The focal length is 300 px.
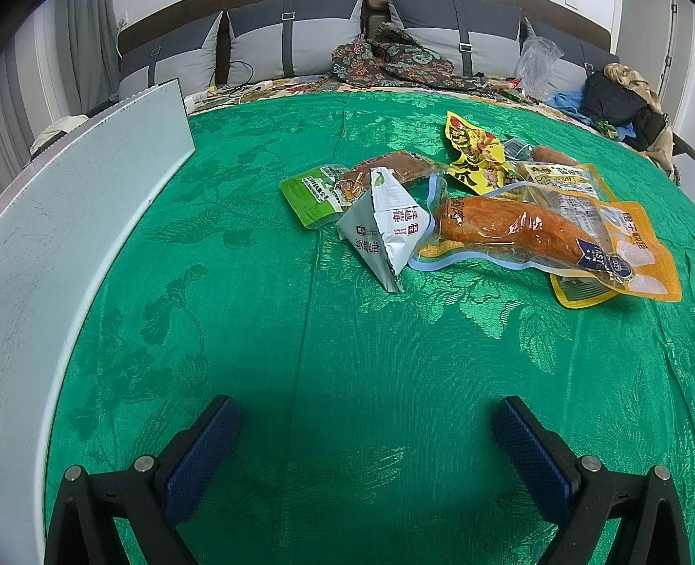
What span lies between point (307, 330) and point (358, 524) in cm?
8.4

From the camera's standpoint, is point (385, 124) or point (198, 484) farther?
point (385, 124)

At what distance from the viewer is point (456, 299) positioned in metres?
0.139

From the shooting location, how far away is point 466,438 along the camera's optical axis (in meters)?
0.095

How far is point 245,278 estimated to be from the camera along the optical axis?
15.6cm

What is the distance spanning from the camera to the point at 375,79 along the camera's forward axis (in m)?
0.769

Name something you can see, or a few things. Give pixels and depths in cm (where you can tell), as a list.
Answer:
- silver triangular pack [386,226]: 13.4 cm
- green pack [313,199]: 18.0 cm
- orange sweet potato [513,231]: 14.5 cm
- yellow pack [474,158]: 22.6 cm
- brown pack [391,167]
- orange pouch [630,250]

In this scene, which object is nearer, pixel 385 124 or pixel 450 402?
pixel 450 402

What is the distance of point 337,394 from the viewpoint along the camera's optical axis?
111 millimetres

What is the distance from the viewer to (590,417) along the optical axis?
0.298 feet

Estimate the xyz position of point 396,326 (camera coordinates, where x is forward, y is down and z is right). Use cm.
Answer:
(13.1, 1.9, 2.2)

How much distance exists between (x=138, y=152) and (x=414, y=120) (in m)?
0.295

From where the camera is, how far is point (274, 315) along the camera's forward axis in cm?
13.8

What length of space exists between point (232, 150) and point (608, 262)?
33.6 centimetres

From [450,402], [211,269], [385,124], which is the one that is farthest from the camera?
[385,124]

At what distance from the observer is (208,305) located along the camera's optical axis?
14.5 centimetres

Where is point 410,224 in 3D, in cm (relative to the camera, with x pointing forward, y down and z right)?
(14.0, -2.8, 3.0)

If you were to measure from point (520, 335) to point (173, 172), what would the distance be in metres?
0.327
